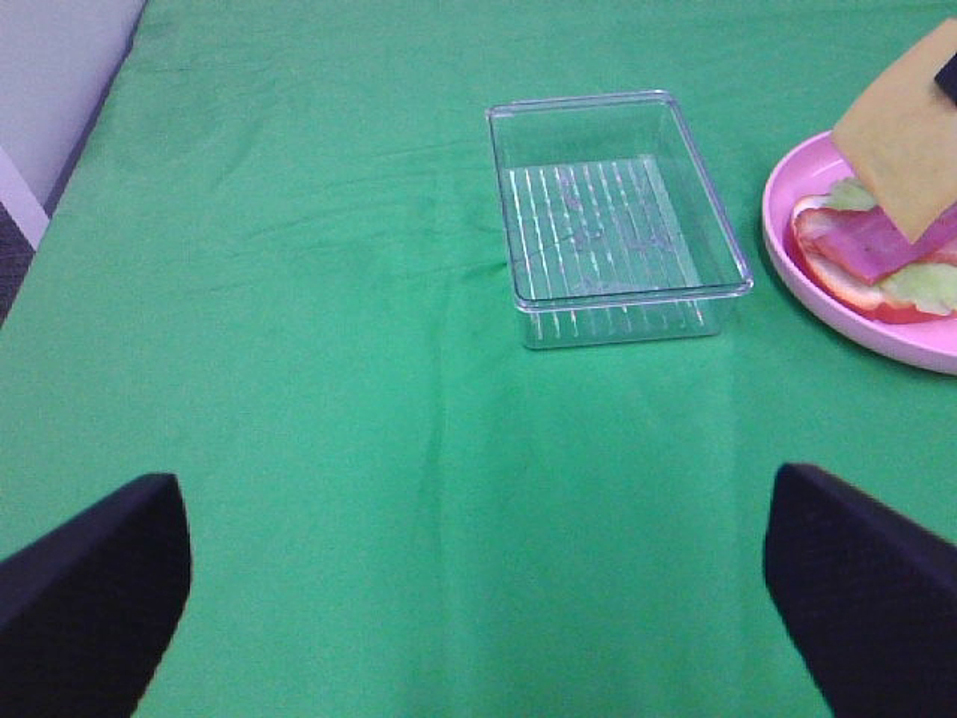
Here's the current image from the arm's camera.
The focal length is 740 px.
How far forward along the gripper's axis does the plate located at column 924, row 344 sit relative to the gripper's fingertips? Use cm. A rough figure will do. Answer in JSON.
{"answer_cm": 27}
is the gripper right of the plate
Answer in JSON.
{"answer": false}
